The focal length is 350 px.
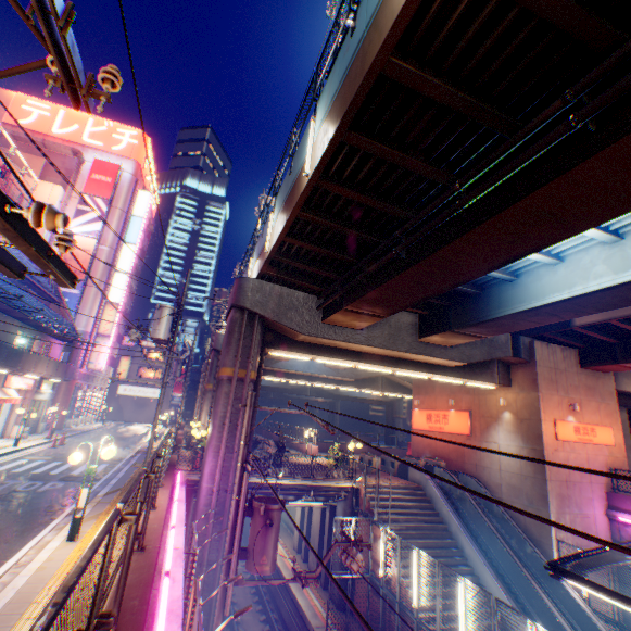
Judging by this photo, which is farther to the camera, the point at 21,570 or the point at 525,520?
the point at 525,520

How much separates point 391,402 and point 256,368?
47.1 meters

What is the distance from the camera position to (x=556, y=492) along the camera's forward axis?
18629mm

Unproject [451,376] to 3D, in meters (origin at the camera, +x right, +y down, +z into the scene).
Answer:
(7.87, 3.49, 20.29)

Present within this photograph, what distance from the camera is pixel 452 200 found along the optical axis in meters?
8.76

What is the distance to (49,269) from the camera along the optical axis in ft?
6.64

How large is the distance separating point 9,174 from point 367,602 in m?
37.9

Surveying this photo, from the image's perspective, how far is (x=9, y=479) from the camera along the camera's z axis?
14112mm

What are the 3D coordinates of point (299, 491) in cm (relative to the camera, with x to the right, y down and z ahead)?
(-89, 960, 1930)

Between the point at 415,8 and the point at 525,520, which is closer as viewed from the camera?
the point at 415,8

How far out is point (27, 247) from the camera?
1.72 meters

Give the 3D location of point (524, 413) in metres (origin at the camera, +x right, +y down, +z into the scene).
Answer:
(12.10, 5.64, 20.41)

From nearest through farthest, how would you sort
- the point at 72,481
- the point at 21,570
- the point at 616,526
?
the point at 21,570
the point at 72,481
the point at 616,526

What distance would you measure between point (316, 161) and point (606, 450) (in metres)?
23.7

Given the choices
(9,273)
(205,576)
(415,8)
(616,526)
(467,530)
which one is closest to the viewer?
(9,273)

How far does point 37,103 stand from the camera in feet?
119

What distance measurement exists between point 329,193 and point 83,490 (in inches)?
401

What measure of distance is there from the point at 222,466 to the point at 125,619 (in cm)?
1057

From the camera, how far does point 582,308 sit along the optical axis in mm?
11974

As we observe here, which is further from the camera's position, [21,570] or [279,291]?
[279,291]

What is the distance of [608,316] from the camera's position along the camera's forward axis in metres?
17.1

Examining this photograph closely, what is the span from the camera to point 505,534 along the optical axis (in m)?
19.7

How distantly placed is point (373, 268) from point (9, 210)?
35.3 ft
